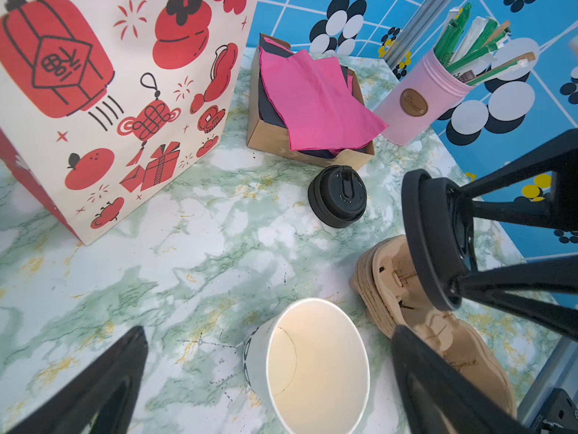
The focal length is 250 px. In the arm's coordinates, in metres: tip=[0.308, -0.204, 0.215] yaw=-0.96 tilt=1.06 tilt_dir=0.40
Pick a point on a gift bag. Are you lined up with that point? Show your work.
Gift bag: pixel (90, 80)
Spot straight below the gripper: (195, 352)
Error right in the image: about -0.101 m
Error up in the image: about 0.123 m
Image right, in the arm's axes = (cos(yaw), sin(yaw)) = (cos(-0.96), sin(-0.96)) = (0.574, -0.819)
Image up, in the arm's axes = (-sin(yaw), cos(yaw)) = (0.819, 0.574)
Move = error right * image right + error up * image up = -0.101 * (0.574, -0.819) + 0.123 * (0.819, 0.574) = (0.043, 0.153) m
New position = tip + move = (0.308, -0.204) + (0.043, 0.153) = (0.351, -0.051) m
Length of the move = sqrt(0.043^2 + 0.153^2) = 0.159 m
Lined up (within 0.02 m)? 0.159 >= 0.02, so no
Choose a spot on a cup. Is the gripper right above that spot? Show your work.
Cup: pixel (305, 360)
Spot straight below the gripper: (195, 352)
Error right in the image: about 0.115 m
Error up in the image: about -0.007 m
Image right, in the arm's axes = (cos(yaw), sin(yaw)) = (cos(-0.96), sin(-0.96)) = (0.574, -0.819)
Image up, in the arm's axes = (-sin(yaw), cos(yaw)) = (0.819, 0.574)
Move = error right * image right + error up * image up = 0.115 * (0.574, -0.819) + (-0.007) * (0.819, 0.574) = (0.060, -0.098) m
New position = tip + move = (0.308, -0.204) + (0.060, -0.098) = (0.368, -0.302) m
Length of the move = sqrt(0.060^2 + (-0.098)^2) = 0.115 m
Lined up (within 0.02 m)? 0.115 >= 0.02, so no
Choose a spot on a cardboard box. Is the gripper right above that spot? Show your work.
Cardboard box: pixel (268, 137)
Spot straight below the gripper: (195, 352)
Error right in the image: about 0.064 m
Error up in the image: about 0.259 m
Image right, in the arm's axes = (cos(yaw), sin(yaw)) = (cos(-0.96), sin(-0.96)) = (0.574, -0.819)
Image up, in the arm's axes = (-sin(yaw), cos(yaw)) = (0.819, 0.574)
Move = error right * image right + error up * image up = 0.064 * (0.574, -0.819) + 0.259 * (0.819, 0.574) = (0.249, 0.096) m
New position = tip + move = (0.308, -0.204) + (0.249, 0.096) = (0.557, -0.108) m
Length of the move = sqrt(0.249^2 + 0.096^2) = 0.267 m
Lined up (within 0.02 m)? 0.267 >= 0.02, so no
